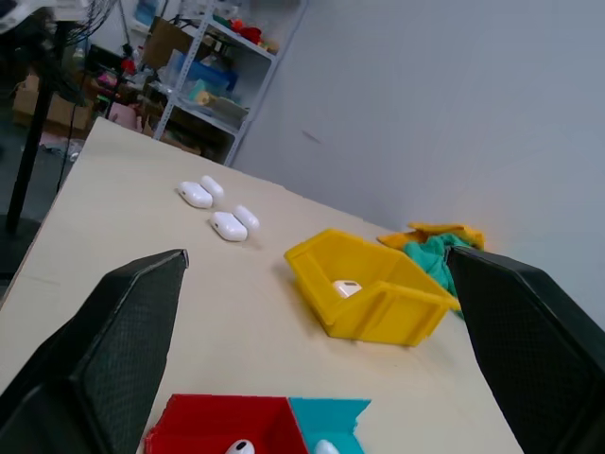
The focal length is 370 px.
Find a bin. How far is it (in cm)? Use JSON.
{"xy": [368, 289], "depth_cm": 38.2}
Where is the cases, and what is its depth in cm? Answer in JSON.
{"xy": [230, 227], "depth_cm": 49.3}
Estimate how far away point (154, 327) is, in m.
0.08
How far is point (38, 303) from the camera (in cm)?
25.3
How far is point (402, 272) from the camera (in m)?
0.54
